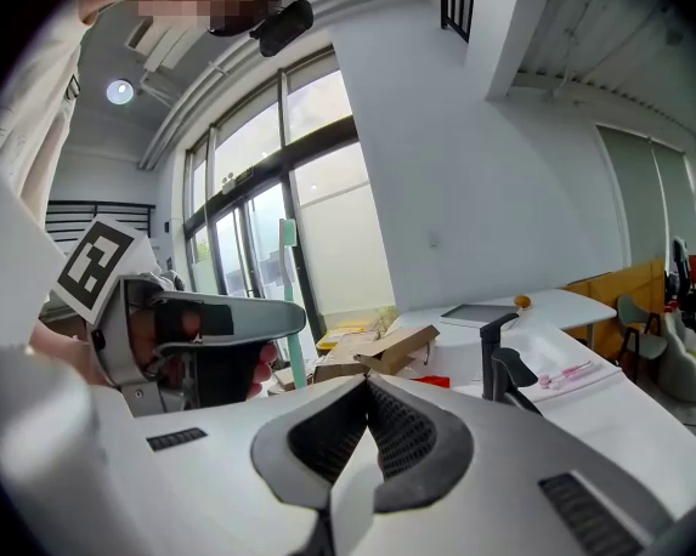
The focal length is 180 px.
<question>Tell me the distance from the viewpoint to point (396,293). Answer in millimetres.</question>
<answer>1422</answer>
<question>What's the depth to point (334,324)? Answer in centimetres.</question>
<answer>202.8</answer>
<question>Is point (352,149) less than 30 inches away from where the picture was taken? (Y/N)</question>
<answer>N</answer>
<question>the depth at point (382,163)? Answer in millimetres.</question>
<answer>1362</answer>
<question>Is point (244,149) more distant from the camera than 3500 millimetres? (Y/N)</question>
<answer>N</answer>
